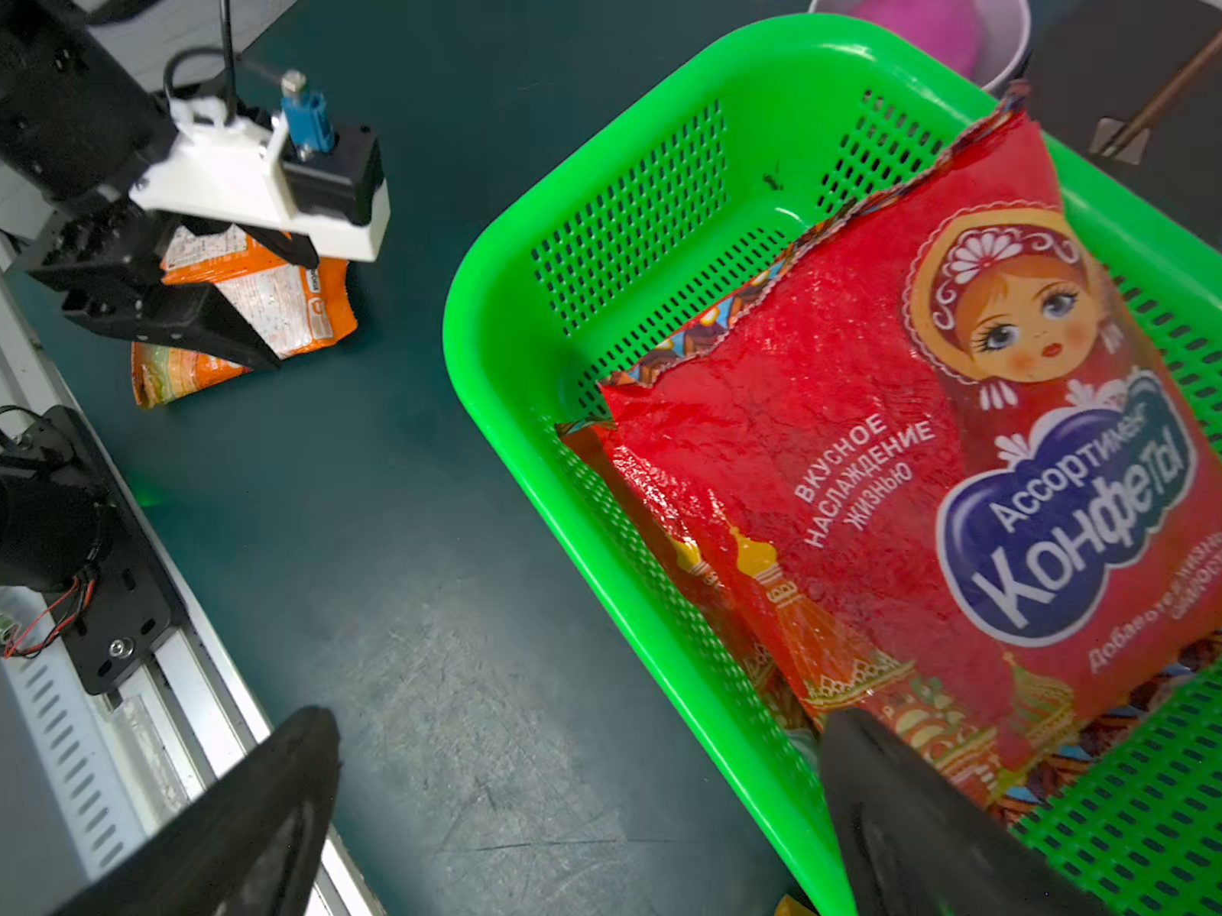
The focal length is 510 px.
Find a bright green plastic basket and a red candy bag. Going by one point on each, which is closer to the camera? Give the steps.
Bright green plastic basket: at (811, 109), depth ≈ 28.8 cm
Red candy bag: at (913, 437), depth ≈ 20.8 cm
Comparison: 20.8 < 28.8
Closer to the camera: red candy bag
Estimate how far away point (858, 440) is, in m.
0.212
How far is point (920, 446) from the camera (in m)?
0.207
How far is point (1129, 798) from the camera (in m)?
0.231
